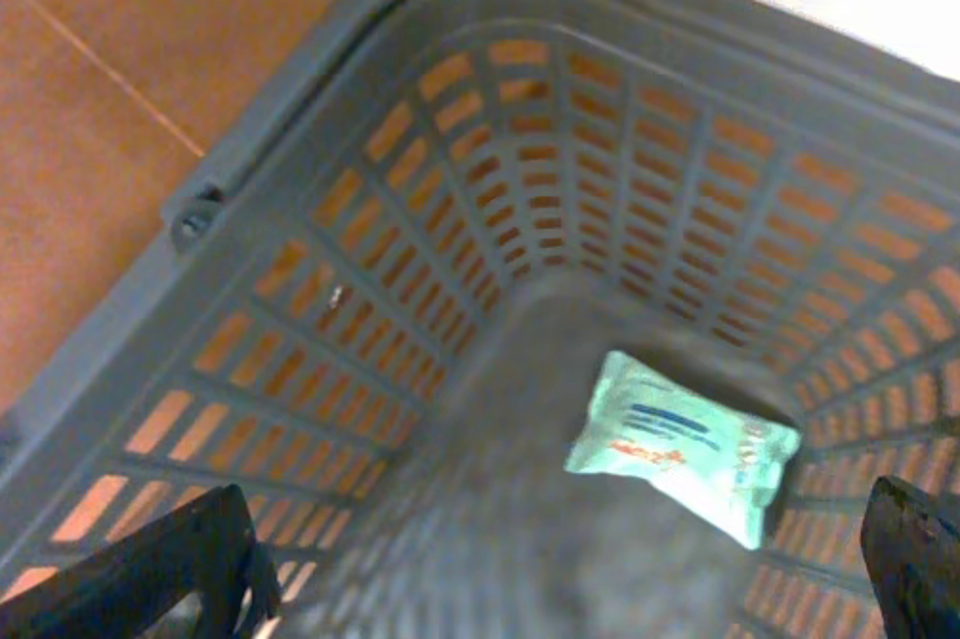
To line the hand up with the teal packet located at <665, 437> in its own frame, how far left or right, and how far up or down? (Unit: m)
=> 0.065 m right, 0.183 m down
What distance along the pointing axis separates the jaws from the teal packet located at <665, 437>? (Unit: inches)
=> 9.7 in
